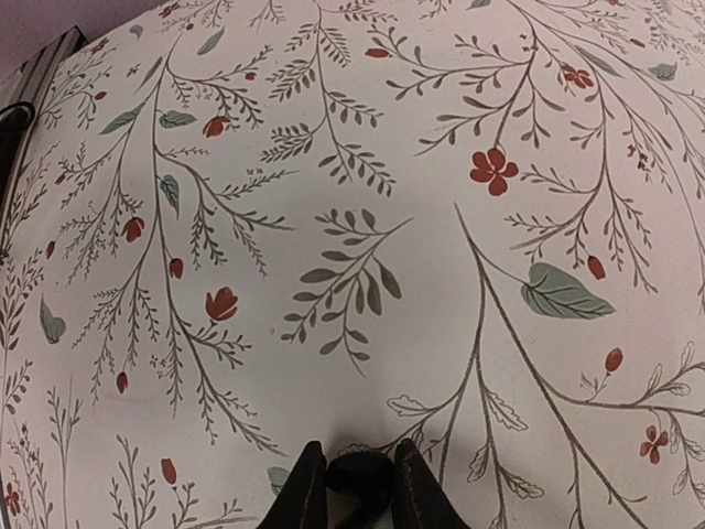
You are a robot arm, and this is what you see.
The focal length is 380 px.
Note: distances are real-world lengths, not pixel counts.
The segment joining the spot at (347,347) and the spot at (376,88) has a length of 10.4 centimeters.
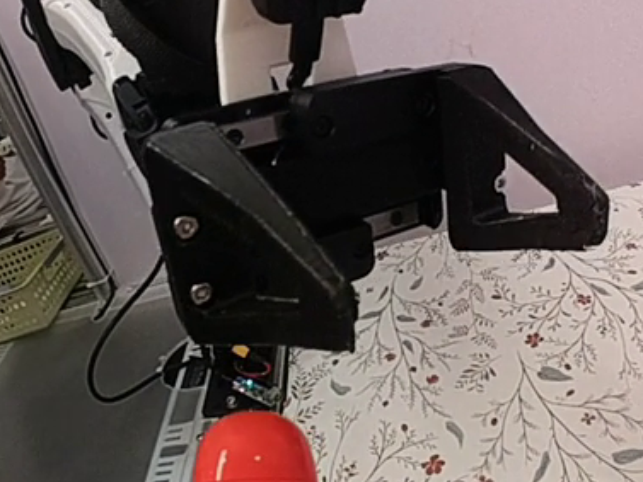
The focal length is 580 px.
The segment joining the spot at (526,225) and the spot at (301,191) has a length of 7.6 centimeters.
